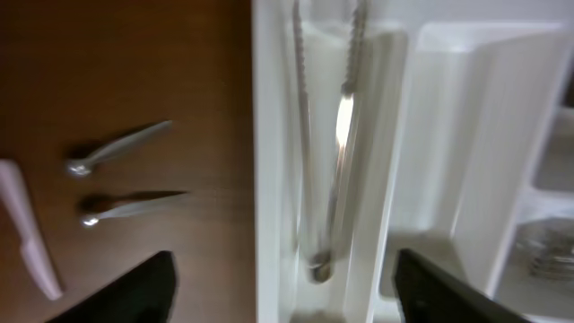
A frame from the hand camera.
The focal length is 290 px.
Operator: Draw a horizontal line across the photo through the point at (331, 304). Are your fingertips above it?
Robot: Yes.
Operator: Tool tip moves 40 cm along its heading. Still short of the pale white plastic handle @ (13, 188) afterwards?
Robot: no
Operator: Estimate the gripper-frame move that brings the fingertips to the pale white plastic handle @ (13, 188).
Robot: In the end effector's own frame, reaching the pale white plastic handle @ (13, 188) takes a move of 28.3 cm to the left, 8.3 cm down and 18.3 cm forward.
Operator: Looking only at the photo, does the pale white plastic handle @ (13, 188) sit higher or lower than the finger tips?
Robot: The pale white plastic handle @ (13, 188) is higher in the photo.
